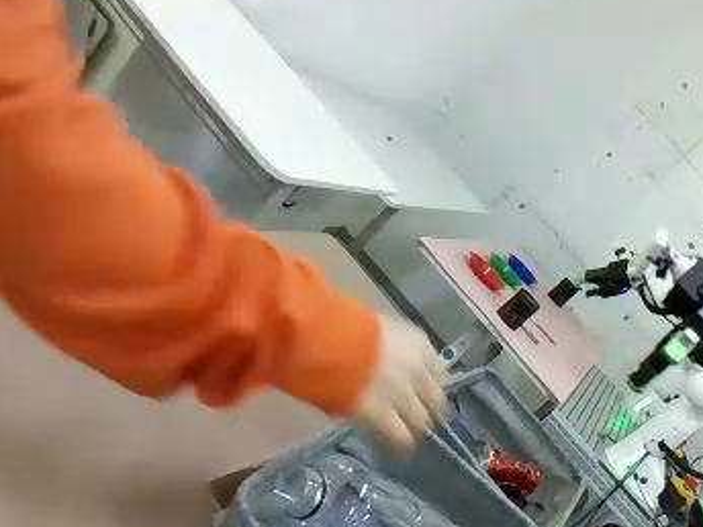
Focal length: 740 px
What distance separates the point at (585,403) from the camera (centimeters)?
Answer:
Close to 229.7 cm.
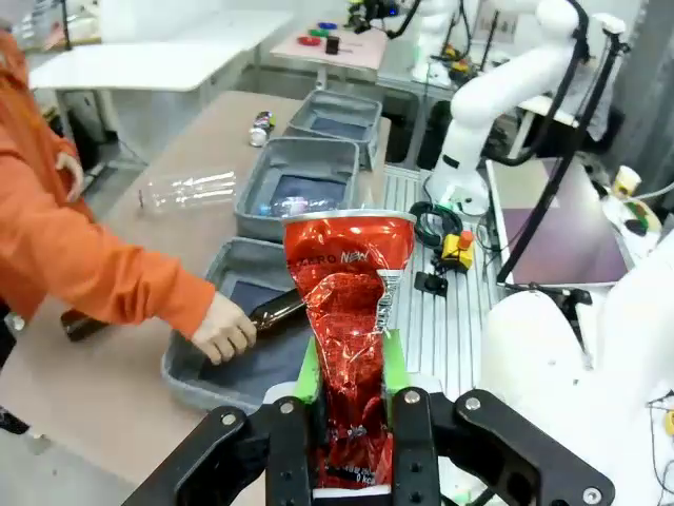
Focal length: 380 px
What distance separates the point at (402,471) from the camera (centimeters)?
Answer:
Close to 8.2 cm.
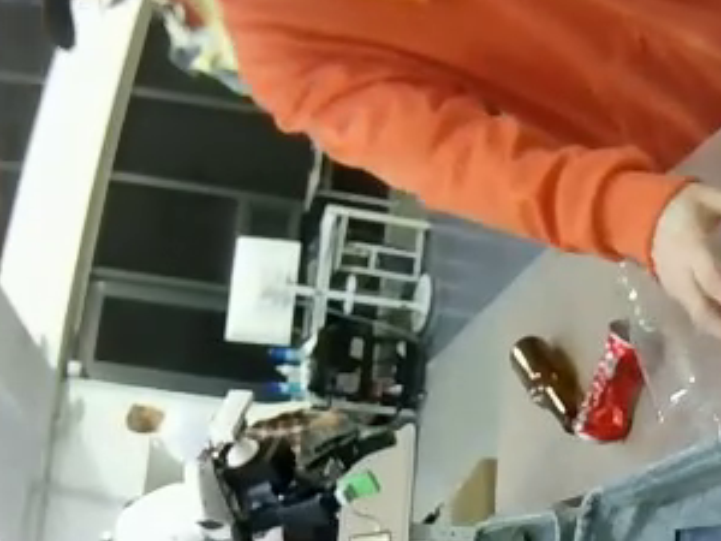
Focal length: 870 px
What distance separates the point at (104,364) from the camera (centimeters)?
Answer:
Close to 580.5 cm.
